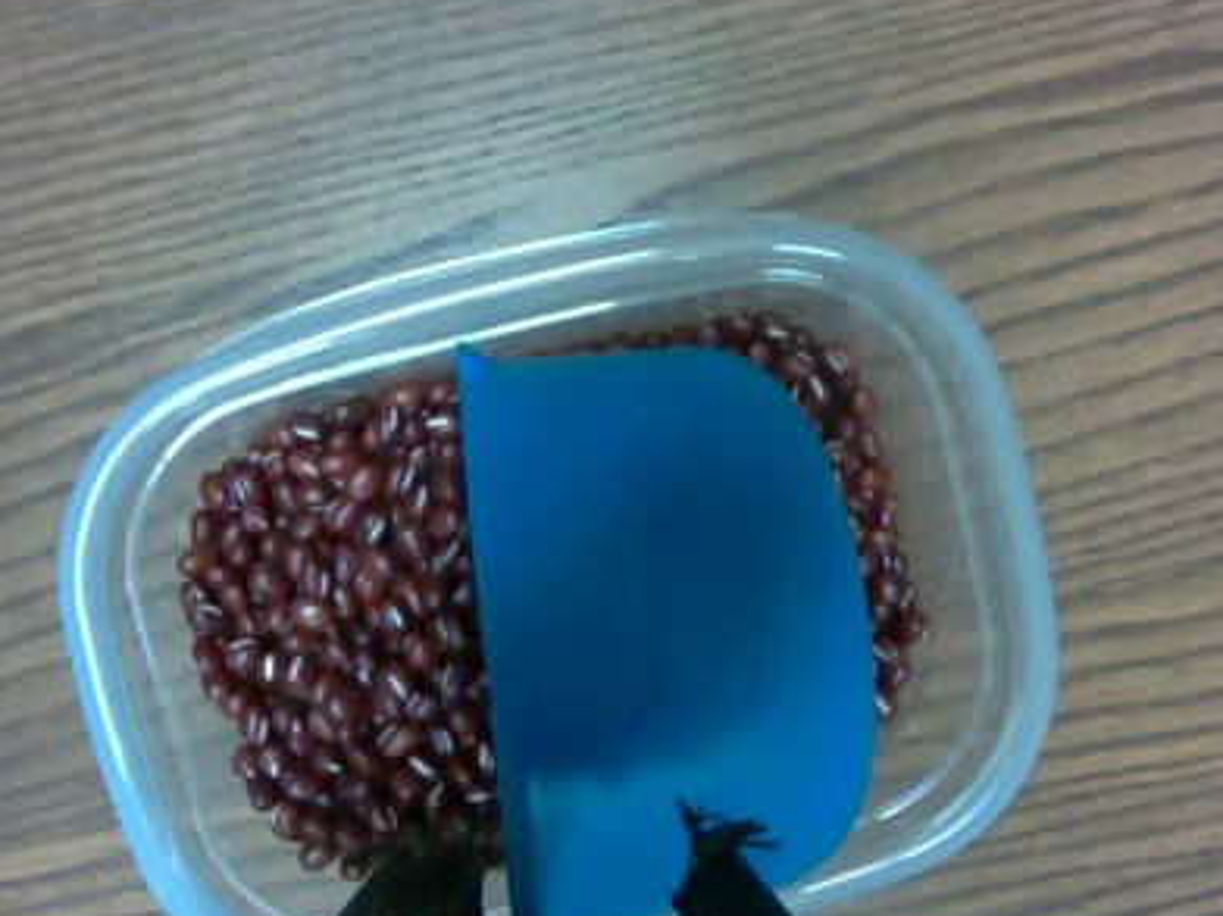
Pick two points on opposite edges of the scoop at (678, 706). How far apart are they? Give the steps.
Physical span ≈ 4.6 cm
Edges: (493, 716), (871, 696)
Apparent span = √((871 − 493)² + (716 − 696)²) = 379 px
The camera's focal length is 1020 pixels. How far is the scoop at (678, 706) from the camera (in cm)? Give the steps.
Distance = focal length × physical span ÷ apparent span = 1020 × 4.6 ÷ 379 = 12.4 cm
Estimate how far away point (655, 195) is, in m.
0.232
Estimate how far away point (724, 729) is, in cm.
11.7
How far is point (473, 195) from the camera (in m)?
0.231
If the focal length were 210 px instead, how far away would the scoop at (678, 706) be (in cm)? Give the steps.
Distance = focal length × physical span ÷ apparent span = 210 × 4.6 ÷ 379 = 2.5 cm
